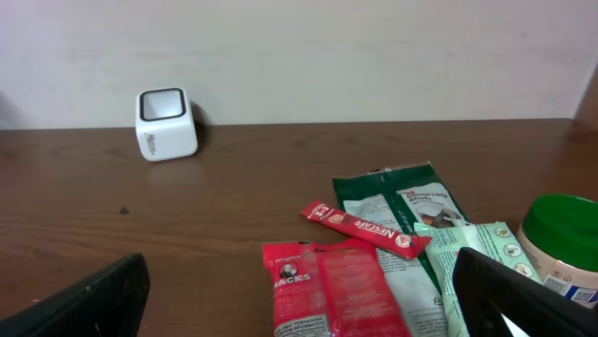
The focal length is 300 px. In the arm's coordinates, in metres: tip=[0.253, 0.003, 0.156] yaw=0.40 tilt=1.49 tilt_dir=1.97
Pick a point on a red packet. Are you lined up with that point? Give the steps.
Red packet: at (405, 244)
Where the gripper would land if lowered vertically: below the image
Error right in the image ≈ 0.097 m
Error up in the image ≈ 0.148 m
Image right, in the arm's axes = (cos(yaw), sin(yaw)) = (cos(0.40), sin(0.40)) = (0.921, 0.389)
Image up, in the arm's axes = (-sin(yaw), cos(yaw)) = (-0.389, 0.921)
Move = error right × image right + error up × image up = 0.097 × (0.921, 0.389) + 0.148 × (-0.389, 0.921) = (0.032, 0.174) m
New position = tip + move = (0.253, 0.003) + (0.032, 0.174) = (0.285, 0.177) m
Distance to move = √(0.032² + 0.174²) = 0.177 m
Lined up (within 0.02 m)? 0.177 ≥ 0.02, so no
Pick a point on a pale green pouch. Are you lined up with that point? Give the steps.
Pale green pouch: at (489, 238)
Where the gripper would land if lowered vertically: below the image
Error right in the image ≈ 0.167 m
Error up in the image ≈ 0.138 m
Image right, in the arm's axes = (cos(yaw), sin(yaw)) = (cos(0.40), sin(0.40)) = (0.921, 0.389)
Image up, in the arm's axes = (-sin(yaw), cos(yaw)) = (-0.389, 0.921)
Move = error right × image right + error up × image up = 0.167 × (0.921, 0.389) + 0.138 × (-0.389, 0.921) = (0.100, 0.192) m
New position = tip + move = (0.253, 0.003) + (0.100, 0.192) = (0.353, 0.195) m
Distance to move = √(0.100² + 0.192²) = 0.216 m
Lined up (within 0.02 m)? 0.216 ≥ 0.02, so no
